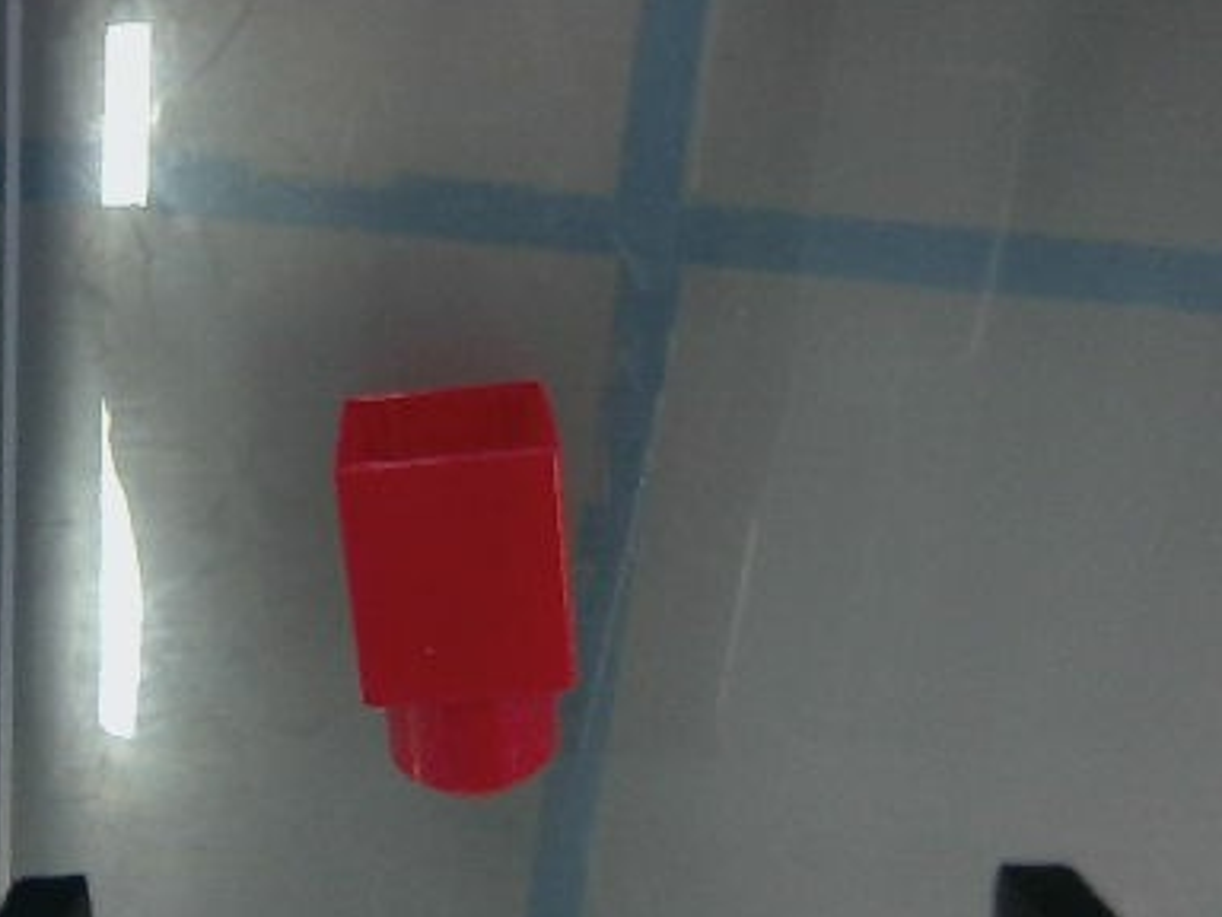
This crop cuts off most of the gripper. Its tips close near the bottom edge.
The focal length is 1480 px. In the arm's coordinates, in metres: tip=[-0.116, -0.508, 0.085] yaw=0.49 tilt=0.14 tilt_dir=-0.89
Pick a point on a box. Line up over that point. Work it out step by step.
Box: at (463, 568)
Where the gripper would land: (501, 703)
Gap right in the image ≈ -0.005 m
Gap up in the image ≈ 0.021 m
Image right, in the arm's axes = (cos(yaw), sin(yaw)) = (cos(0.49), sin(0.49)) = (0.882, 0.471)
Image up, in the arm's axes = (-sin(yaw), cos(yaw)) = (-0.471, 0.882)
Move = gap right × image right + gap up × image up = -0.005 × (0.882, 0.471) + 0.021 × (-0.471, 0.882) = (-0.014, 0.016) m
Target = tip + move = (-0.116, -0.508) + (-0.014, 0.016) = (-0.130, -0.492) m
Distance to move = √((-0.014)² + 0.016²) = 0.021 m
Lined up to begin with (within 0.02 m)? 0.021 ≥ 0.02, so no
